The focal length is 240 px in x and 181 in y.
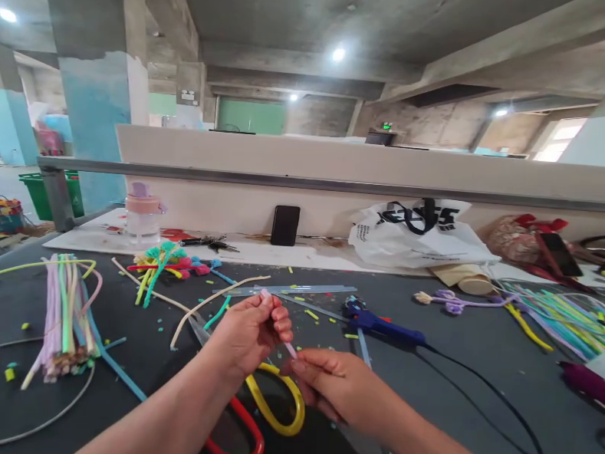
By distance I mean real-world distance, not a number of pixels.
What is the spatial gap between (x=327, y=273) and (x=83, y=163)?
747mm

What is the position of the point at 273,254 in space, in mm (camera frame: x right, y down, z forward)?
(-86, 106, 699)

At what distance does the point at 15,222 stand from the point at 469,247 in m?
3.302

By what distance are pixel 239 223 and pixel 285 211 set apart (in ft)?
0.544

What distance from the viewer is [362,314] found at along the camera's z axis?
0.484 meters

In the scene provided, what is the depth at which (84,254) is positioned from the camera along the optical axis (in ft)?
1.670

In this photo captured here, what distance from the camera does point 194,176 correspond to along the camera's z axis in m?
0.616

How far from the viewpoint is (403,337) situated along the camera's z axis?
17.95 inches

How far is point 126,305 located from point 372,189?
0.768 metres

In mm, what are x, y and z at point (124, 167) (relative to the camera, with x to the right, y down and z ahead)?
(-473, -211, 540)

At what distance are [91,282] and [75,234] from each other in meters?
0.357

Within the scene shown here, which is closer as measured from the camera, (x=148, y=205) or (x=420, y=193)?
(x=148, y=205)

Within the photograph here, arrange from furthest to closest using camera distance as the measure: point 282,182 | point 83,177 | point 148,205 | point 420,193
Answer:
point 83,177 → point 420,193 → point 282,182 → point 148,205

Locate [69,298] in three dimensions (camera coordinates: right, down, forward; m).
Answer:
(-0.361, 0.152, 0.307)

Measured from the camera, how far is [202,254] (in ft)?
1.989

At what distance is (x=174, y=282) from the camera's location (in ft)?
1.547

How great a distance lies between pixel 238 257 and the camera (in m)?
0.636

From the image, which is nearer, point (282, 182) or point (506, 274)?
point (282, 182)

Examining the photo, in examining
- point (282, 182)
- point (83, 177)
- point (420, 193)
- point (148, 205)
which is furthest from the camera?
point (83, 177)

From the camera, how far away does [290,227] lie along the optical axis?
0.763 metres

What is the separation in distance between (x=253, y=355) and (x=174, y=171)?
0.583 m

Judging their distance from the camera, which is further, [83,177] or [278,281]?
[83,177]

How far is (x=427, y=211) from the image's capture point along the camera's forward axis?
0.768m
